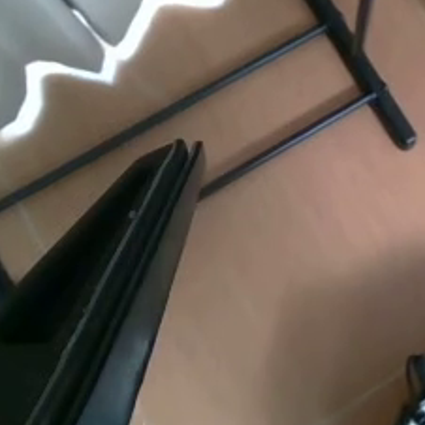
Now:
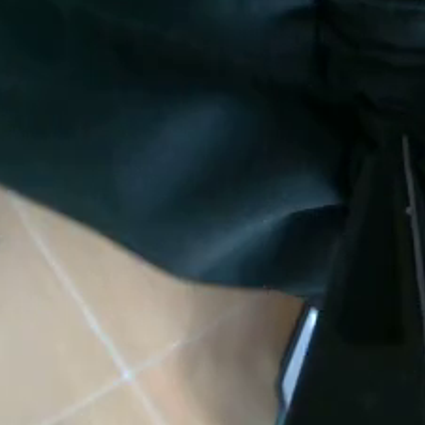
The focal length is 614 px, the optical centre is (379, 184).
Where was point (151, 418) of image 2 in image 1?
out of view
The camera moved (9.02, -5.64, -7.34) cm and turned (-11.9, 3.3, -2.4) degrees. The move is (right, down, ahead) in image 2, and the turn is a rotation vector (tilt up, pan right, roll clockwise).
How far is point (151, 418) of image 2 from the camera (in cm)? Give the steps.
In image 1: out of view, so can't triangulate
Depth by eye ≈ 117.7 cm
